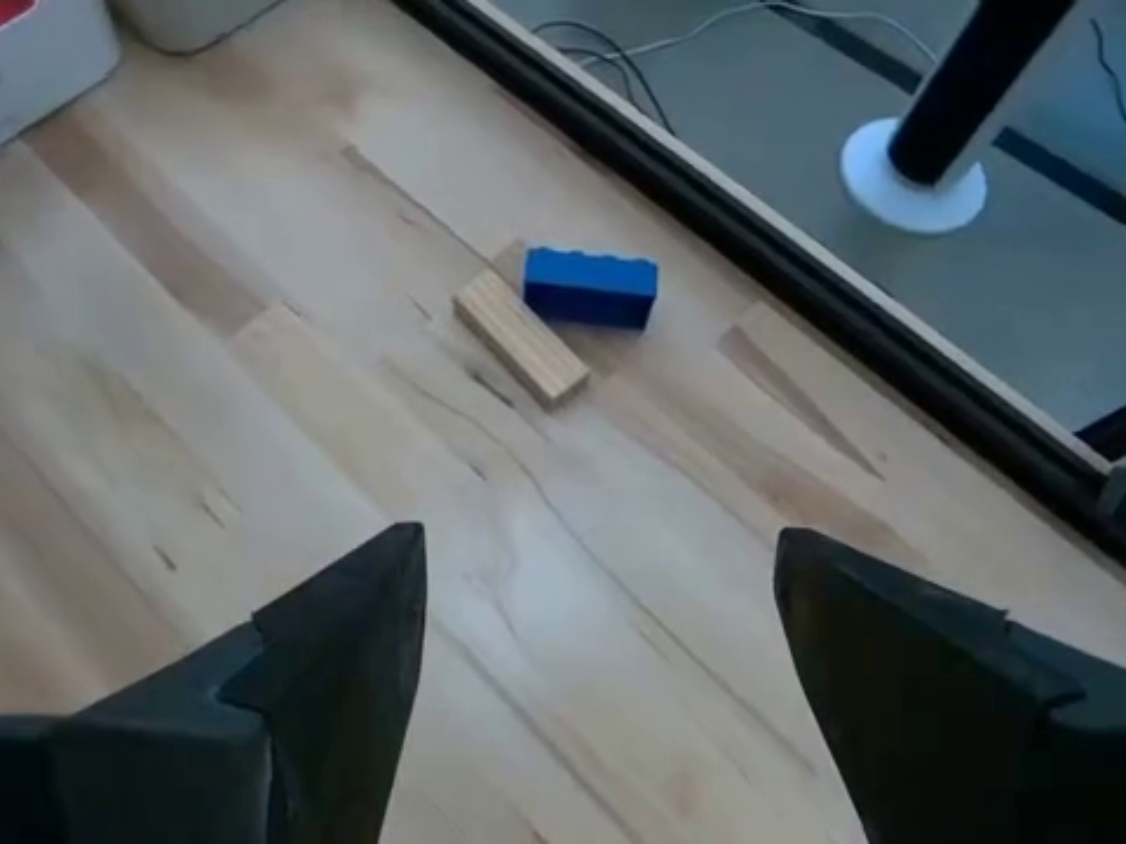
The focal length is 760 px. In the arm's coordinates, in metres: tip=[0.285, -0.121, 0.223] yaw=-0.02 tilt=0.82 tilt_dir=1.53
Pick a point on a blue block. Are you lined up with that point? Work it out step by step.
Blue block: pixel (585, 289)
Spot straight below the gripper: (546, 719)
Error right in the picture ≈ 0.017 m
Error up in the picture ≈ 0.190 m
Picture right, in the arm's axes = (cos(yaw), sin(yaw)) = (cos(-0.02), sin(-0.02)) = (1.000, -0.020)
Picture up, in the arm's axes = (-sin(yaw), cos(yaw)) = (0.020, 1.000)
Move = error right × picture right + error up × picture up = 0.017 × (1.000, -0.020) + 0.190 × (0.020, 1.000) = (0.021, 0.190) m
New position = tip + move = (0.285, -0.121) + (0.021, 0.190) = (0.306, 0.069) m
Length of the move = √(0.021² + 0.190²) = 0.191 m
Lined up (within 0.02 m)? 0.191 ≥ 0.02, so no
